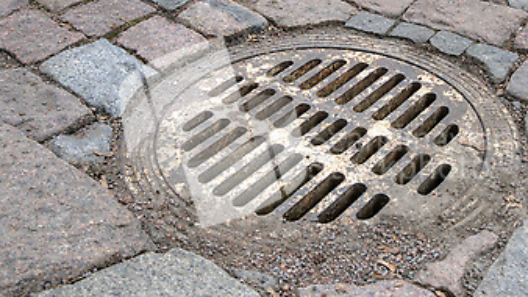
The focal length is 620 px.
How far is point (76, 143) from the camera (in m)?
2.309
